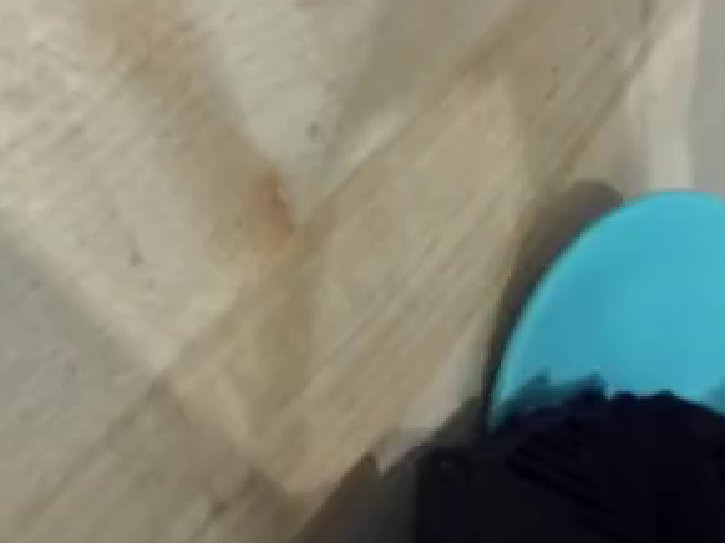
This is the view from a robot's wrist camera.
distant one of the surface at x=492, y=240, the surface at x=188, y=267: The surface at x=492, y=240.
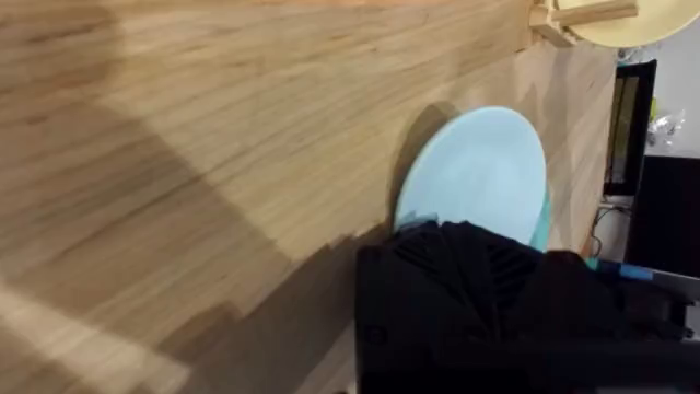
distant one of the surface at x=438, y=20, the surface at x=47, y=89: The surface at x=438, y=20.
